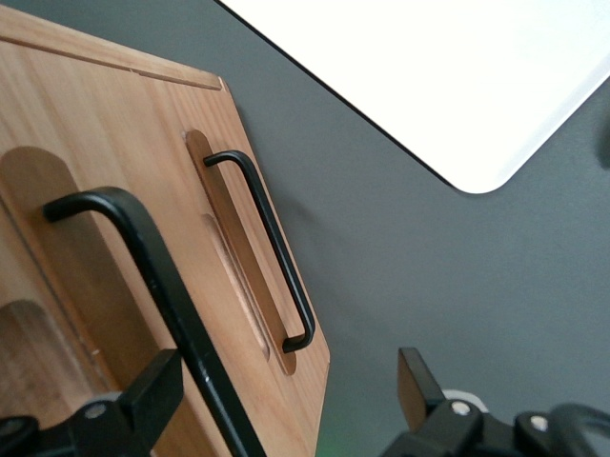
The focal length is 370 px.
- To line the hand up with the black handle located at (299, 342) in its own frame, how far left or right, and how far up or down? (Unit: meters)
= 0.001 to the right; 0.057 down
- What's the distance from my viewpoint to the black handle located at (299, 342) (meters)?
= 0.299
